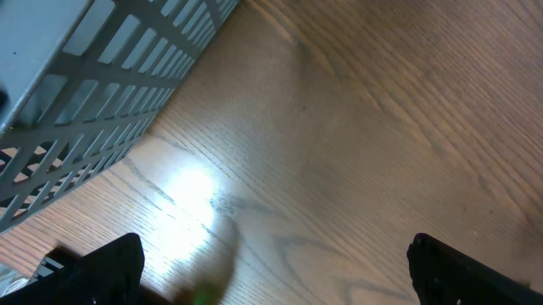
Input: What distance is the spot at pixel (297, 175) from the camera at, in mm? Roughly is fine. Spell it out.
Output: Three hundred fifty-eight millimetres.
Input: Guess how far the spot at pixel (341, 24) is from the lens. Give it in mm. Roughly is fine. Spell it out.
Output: Three hundred thirty-one millimetres.
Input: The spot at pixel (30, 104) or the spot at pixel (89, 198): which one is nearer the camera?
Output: The spot at pixel (30, 104).
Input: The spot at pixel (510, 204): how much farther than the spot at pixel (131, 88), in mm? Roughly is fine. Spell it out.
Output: One hundred ninety-four millimetres.
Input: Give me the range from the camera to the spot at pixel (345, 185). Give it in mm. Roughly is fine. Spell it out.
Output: Three hundred sixty-two millimetres.
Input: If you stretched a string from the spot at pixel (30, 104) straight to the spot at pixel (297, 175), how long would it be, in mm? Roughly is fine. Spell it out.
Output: Two hundred eighty-seven millimetres.
